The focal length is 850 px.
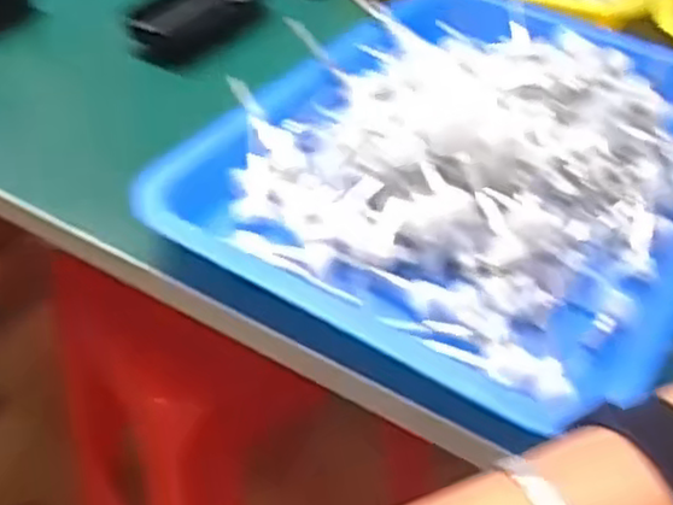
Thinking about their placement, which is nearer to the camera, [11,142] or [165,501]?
[11,142]

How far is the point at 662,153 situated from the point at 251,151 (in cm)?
22.3

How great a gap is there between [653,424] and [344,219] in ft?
0.677

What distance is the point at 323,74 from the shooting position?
522 mm

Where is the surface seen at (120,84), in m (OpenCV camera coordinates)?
(-0.163, -0.127, 0.650)

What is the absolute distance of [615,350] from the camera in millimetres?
381

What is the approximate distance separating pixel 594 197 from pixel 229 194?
0.194 m

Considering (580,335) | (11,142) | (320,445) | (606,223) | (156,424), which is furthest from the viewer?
(320,445)

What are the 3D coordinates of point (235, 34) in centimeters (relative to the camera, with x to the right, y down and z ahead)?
(-7.2, -15.7, 61.2)

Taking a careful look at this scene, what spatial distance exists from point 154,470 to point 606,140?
512 mm

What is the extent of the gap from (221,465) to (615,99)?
19.82 inches

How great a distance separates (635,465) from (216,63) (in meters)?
0.450

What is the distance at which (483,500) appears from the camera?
248 millimetres

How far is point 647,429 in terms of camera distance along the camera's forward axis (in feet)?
0.868

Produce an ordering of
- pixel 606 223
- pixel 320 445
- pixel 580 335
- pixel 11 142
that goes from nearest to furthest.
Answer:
pixel 580 335, pixel 606 223, pixel 11 142, pixel 320 445

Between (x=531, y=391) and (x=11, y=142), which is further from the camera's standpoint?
(x=11, y=142)

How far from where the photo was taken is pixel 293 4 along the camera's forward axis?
2.048ft

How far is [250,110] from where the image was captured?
473 millimetres

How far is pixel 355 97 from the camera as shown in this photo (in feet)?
1.692

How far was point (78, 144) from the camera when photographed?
64.9cm

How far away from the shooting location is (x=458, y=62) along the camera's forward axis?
0.467m

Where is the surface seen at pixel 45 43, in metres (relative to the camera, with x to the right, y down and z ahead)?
(-0.211, -0.152, 0.628)

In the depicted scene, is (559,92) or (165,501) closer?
(559,92)
